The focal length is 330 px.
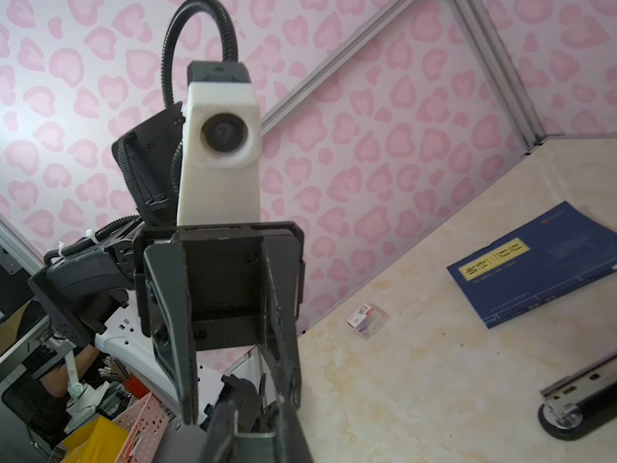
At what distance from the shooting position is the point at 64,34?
589 millimetres

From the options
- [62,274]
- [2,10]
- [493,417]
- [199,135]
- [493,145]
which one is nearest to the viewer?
[199,135]

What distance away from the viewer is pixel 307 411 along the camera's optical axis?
1.856ft

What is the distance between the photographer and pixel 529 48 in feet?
2.324

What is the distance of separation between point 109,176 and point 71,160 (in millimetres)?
85

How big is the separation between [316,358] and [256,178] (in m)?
0.550

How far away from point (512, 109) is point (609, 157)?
22.8 cm

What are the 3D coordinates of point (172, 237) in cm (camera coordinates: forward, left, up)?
(17.6, 7.8, -0.3)

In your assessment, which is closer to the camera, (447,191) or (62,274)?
(62,274)

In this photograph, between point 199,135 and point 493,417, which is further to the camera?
point 493,417

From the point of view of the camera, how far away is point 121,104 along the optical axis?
2.107ft

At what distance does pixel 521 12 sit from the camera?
0.673m

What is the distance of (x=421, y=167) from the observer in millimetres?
816

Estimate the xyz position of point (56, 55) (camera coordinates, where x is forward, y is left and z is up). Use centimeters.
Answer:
(59.4, 51.6, 33.8)

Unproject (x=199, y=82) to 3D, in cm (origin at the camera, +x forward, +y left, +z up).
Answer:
(14.3, 5.0, 6.3)

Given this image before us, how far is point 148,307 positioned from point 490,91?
33.67 inches

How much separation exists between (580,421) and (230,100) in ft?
1.377

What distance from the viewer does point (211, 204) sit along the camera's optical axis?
177 millimetres

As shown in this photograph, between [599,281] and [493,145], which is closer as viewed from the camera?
[599,281]

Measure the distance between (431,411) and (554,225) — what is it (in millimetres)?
315

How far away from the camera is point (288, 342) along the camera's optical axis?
0.134m

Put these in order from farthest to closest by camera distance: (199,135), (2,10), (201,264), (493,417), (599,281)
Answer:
(2,10), (599,281), (493,417), (201,264), (199,135)

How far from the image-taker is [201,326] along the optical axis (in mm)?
185
